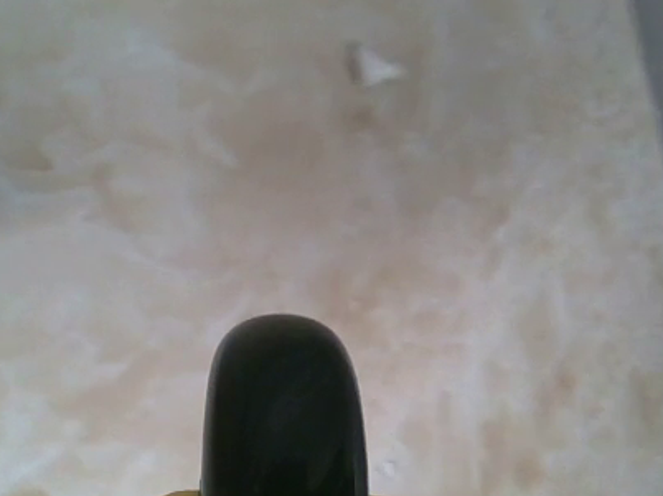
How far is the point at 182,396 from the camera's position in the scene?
0.676 ft

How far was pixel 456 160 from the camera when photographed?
34.4 cm

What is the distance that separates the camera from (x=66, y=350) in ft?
0.591

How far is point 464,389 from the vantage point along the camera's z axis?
323 mm

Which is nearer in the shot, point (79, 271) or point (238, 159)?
point (79, 271)

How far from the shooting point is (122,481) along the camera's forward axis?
186mm

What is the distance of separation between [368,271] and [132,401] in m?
0.123

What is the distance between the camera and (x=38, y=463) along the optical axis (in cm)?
16.9

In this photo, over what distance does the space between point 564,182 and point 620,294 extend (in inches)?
4.10

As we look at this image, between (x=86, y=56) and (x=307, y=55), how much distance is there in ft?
0.330

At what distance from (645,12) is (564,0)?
0.686ft

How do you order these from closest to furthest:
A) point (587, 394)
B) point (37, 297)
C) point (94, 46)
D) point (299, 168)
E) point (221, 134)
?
point (37, 297) < point (94, 46) < point (221, 134) < point (299, 168) < point (587, 394)

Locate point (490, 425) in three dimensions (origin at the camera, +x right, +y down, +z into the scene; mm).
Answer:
(81, 92, 335)

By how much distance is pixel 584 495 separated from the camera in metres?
0.402

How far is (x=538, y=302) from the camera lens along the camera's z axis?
0.389m

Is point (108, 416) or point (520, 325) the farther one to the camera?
point (520, 325)

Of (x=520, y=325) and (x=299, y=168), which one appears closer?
(x=299, y=168)

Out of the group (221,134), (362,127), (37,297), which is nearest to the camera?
(37,297)

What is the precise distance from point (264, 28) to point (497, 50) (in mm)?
183

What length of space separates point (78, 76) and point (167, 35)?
4.0 centimetres

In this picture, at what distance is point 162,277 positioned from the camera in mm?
207

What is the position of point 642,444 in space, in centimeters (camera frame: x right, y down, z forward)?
(22.4, 14.2, 47.6)

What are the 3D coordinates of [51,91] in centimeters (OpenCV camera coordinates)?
(-8.3, -4.6, 18.9)
